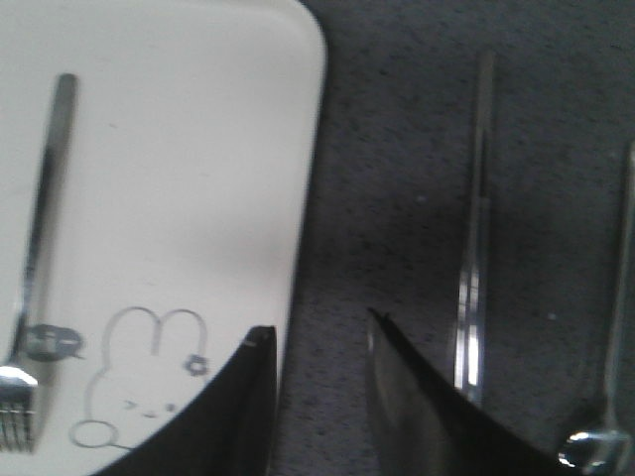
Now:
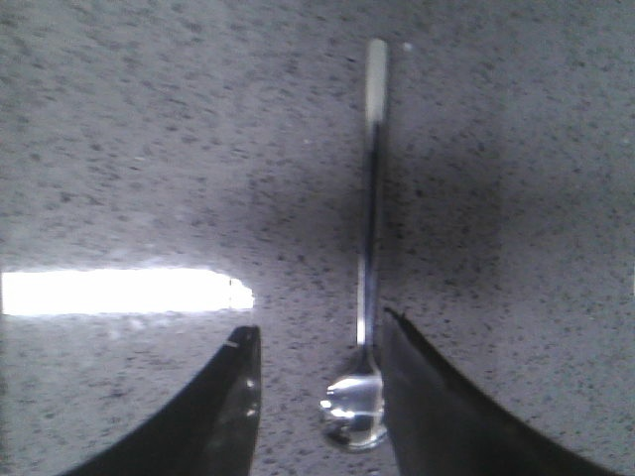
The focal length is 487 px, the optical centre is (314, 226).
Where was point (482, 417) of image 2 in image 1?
on the gripper
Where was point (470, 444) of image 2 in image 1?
on the gripper
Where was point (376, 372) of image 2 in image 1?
[605, 424]
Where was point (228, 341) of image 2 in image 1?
on the gripper
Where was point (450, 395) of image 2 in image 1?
on the gripper
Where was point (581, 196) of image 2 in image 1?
out of view
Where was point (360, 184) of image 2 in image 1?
[607, 257]
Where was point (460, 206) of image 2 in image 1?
out of view
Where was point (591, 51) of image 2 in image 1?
out of view
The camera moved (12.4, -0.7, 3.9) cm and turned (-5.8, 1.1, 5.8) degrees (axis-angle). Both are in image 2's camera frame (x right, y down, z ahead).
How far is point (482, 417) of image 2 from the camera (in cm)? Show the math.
Same point in image 1: it moves with the camera, so can't triangulate
Depth by eye ≈ 7.3 cm
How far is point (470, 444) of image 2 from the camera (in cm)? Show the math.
Same point in image 1: it moves with the camera, so can't triangulate
Depth by eye ≈ 6.7 cm
